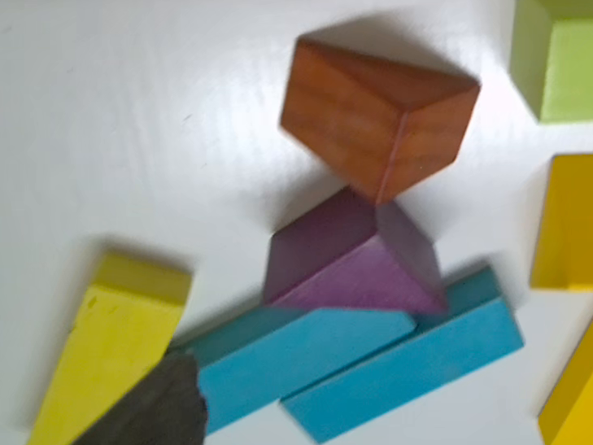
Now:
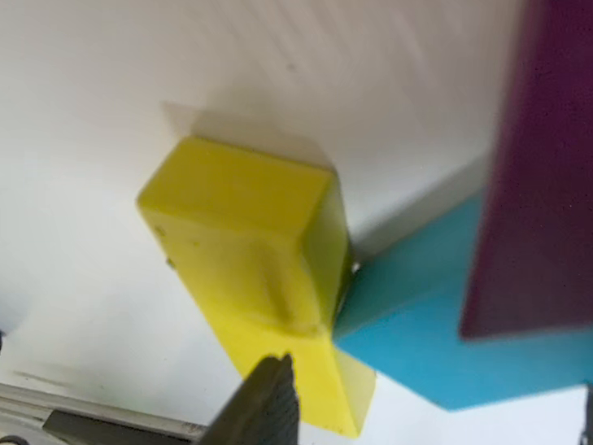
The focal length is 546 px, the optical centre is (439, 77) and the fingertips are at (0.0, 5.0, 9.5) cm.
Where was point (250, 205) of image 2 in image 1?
[154, 289]
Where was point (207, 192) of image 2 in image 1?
[129, 280]
